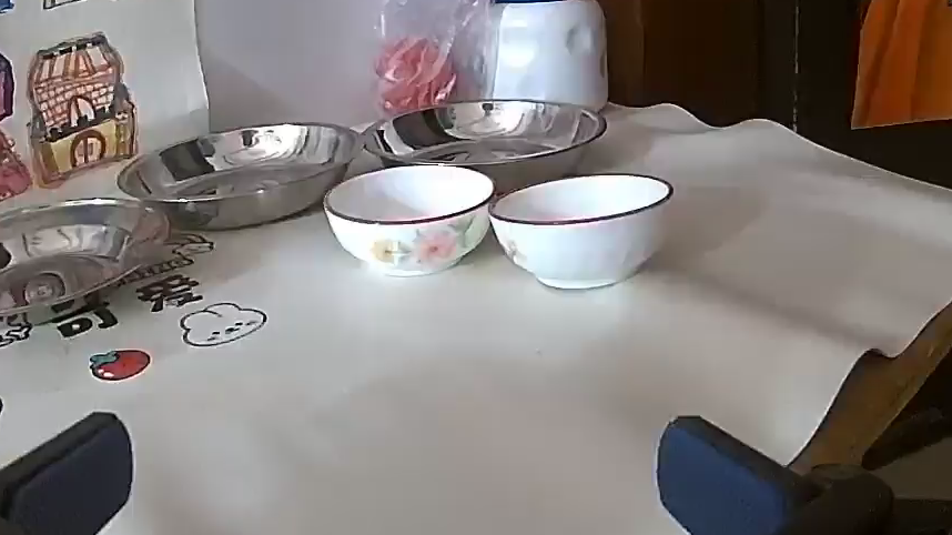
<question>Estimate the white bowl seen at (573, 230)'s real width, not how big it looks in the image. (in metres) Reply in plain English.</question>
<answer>For the white bowl seen at (573, 230), the width is 0.075 metres.</answer>
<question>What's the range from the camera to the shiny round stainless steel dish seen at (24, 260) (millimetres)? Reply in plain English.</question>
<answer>The depth of the shiny round stainless steel dish seen at (24, 260) is 458 millimetres.</answer>
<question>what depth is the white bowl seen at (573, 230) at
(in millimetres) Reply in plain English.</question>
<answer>From where the picture was taken, the white bowl seen at (573, 230) is about 352 millimetres away.</answer>
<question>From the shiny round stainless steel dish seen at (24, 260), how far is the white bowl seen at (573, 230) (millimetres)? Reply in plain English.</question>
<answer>Between the shiny round stainless steel dish seen at (24, 260) and the white bowl seen at (573, 230), the distance is 318 millimetres.</answer>
